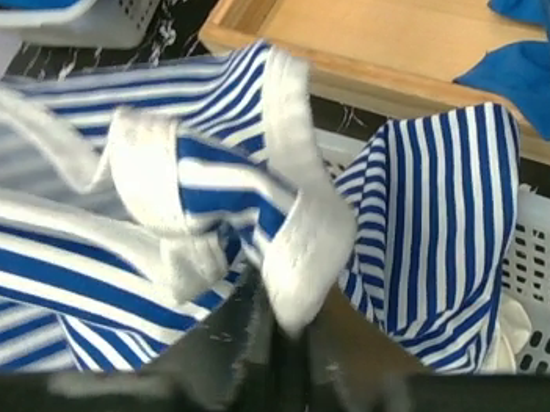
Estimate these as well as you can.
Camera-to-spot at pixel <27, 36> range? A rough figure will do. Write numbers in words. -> Twenty-nine inches
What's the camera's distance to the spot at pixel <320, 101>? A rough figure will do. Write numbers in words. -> Twenty-one inches
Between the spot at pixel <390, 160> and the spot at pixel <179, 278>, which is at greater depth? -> The spot at pixel <390, 160>
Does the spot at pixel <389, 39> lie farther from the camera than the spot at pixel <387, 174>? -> Yep
